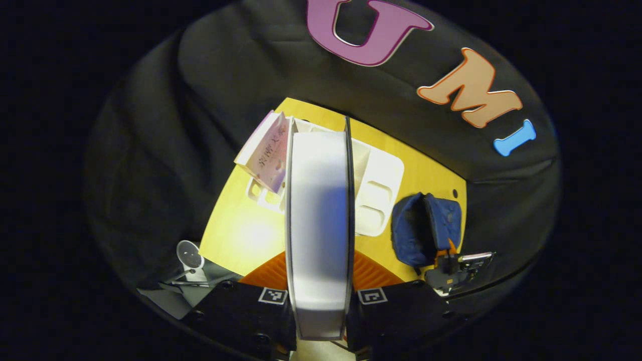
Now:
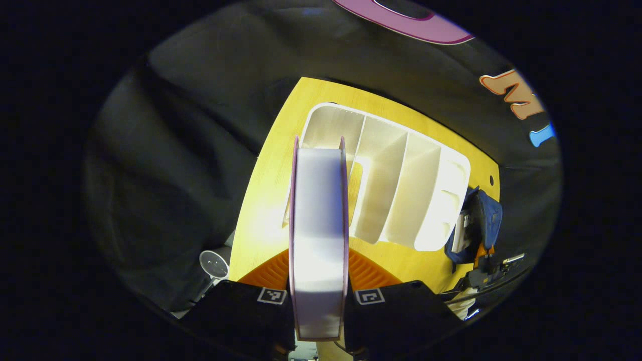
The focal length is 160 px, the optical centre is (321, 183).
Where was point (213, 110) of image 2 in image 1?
[216, 115]
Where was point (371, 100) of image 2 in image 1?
[338, 119]
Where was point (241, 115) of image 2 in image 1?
[236, 122]
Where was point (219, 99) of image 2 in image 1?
[223, 106]
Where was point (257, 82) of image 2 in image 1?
[252, 98]
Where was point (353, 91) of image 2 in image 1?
[324, 112]
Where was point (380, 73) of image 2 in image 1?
[343, 97]
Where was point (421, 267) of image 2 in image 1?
hidden
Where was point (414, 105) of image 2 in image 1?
[374, 123]
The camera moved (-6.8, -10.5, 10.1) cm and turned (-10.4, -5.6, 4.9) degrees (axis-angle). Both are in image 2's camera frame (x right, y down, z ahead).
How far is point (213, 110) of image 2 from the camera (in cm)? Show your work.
Match in image 1: (216, 115)
Lens distortion: too large to triangulate
Depth by eye ≈ 36.1 cm
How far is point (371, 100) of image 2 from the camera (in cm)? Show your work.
Match in image 1: (338, 119)
Lens distortion: too large to triangulate
Depth by eye ≈ 44.6 cm
